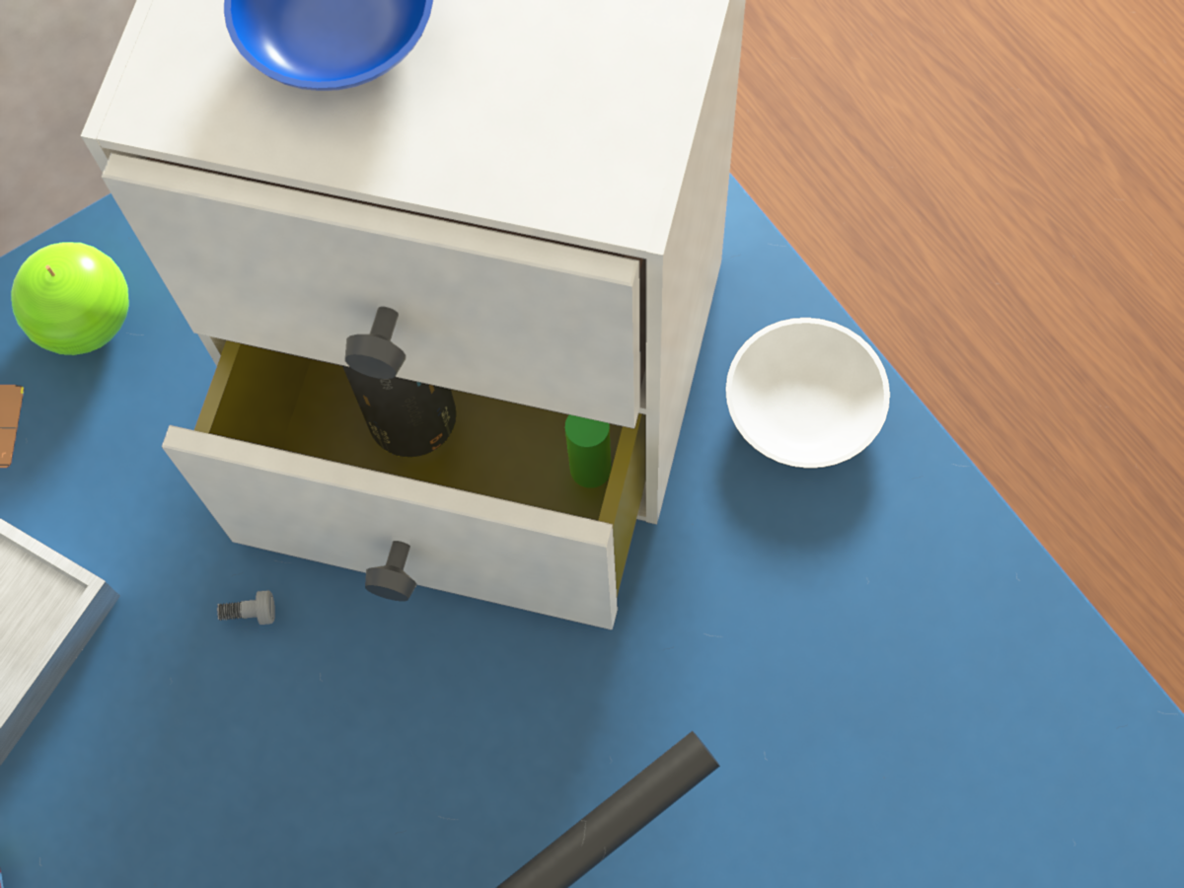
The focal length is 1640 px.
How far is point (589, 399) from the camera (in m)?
0.782
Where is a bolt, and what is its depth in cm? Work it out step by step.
Pixel: (250, 609)
Opposite edges: (217, 607), (274, 607)
Size in pixels = 274 - 217 = 57 px
Physical size ≈ 3.4 cm
Depth = focal length · physical size / size in pixels = 1640 · 3.4 / 57 = 97.8 cm
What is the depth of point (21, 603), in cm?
95.6
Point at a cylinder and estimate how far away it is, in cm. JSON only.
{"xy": [588, 450], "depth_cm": 90.8}
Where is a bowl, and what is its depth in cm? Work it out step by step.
Pixel: (807, 393)
Opposite edges: (731, 367), (884, 418)
Size in pixels = √((884 - 731)² + (418 - 367)²) = 161 px
Physical size ≈ 9.4 cm
Depth = focal length · physical size / size in pixels = 1640 · 9.4 / 161 = 95.8 cm
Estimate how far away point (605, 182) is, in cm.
66.8
